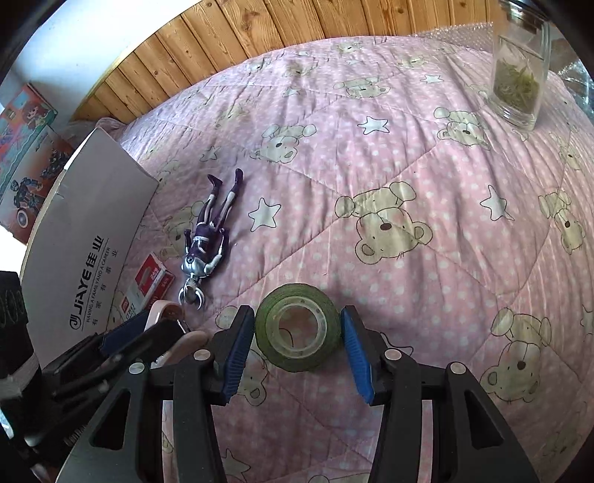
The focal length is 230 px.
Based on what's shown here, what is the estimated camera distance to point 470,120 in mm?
144

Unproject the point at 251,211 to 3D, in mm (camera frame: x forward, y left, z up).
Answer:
(174, 35, 31)

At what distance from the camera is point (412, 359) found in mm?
73

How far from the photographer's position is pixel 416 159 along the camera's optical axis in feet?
0.481

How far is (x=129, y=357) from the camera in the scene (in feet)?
0.292

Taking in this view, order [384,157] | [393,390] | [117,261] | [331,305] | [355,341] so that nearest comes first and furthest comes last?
[393,390] < [355,341] < [331,305] < [384,157] < [117,261]

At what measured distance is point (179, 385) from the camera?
5.9cm

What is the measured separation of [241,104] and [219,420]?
0.355 m

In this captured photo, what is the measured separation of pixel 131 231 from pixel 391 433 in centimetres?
29.2

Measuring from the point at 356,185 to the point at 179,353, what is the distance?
162mm

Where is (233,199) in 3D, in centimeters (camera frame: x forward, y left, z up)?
(18.3, 5.3, 4.4)

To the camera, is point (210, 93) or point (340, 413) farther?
point (210, 93)

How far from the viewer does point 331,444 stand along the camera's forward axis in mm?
92

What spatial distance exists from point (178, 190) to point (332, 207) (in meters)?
0.178

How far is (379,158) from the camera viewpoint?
0.157 metres

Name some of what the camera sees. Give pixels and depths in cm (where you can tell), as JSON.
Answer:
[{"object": "glass jar", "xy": [520, 74]}, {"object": "pink quilt", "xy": [427, 156], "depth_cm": 14.5}]

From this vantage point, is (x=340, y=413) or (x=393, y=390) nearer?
(x=393, y=390)

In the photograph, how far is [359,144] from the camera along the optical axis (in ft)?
0.554
